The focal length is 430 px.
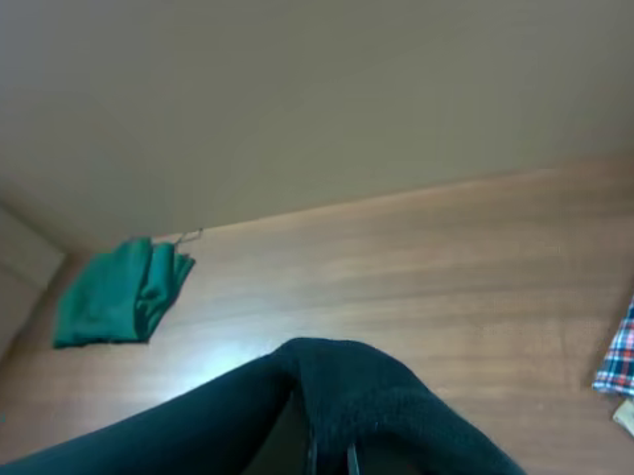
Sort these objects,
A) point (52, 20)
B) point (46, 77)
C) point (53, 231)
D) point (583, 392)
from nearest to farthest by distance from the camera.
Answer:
1. point (583, 392)
2. point (52, 20)
3. point (46, 77)
4. point (53, 231)

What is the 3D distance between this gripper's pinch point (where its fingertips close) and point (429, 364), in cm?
52.1

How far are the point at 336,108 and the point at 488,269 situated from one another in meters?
0.337

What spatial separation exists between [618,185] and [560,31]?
258 mm

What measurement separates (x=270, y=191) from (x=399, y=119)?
297 millimetres

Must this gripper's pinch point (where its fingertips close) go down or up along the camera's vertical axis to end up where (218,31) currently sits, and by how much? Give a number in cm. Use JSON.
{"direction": "up", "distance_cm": 31.5}

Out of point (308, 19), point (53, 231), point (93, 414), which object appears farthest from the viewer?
point (53, 231)

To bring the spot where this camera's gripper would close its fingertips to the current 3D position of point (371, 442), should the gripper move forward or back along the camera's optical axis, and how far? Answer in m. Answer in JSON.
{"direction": "back", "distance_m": 0.031}

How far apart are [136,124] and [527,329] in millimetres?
691

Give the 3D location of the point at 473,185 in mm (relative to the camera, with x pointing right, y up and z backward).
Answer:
(276, 92, -738)

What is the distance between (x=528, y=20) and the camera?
0.515 m

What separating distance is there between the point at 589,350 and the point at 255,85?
580mm

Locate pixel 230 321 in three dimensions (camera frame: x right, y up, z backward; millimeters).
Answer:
(-151, -148, -766)

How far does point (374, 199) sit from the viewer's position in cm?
81.1

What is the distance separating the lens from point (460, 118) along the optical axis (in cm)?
64.6

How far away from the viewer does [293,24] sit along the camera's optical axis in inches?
22.16

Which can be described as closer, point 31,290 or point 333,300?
point 333,300

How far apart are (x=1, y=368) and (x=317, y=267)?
73.2cm

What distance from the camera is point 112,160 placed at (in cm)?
82.2

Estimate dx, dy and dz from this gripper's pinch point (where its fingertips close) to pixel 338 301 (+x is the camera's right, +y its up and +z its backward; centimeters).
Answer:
(3.2, -7.0, -60.5)

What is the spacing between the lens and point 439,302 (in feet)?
2.050

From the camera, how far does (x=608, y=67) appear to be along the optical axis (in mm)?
549

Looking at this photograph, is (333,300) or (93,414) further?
(93,414)

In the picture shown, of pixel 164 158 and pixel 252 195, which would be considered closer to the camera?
pixel 164 158

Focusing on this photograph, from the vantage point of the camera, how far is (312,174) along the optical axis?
78.6 cm

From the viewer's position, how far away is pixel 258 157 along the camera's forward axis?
2.525 feet

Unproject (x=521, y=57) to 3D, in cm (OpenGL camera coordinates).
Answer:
(27.4, 24.2, -55.5)
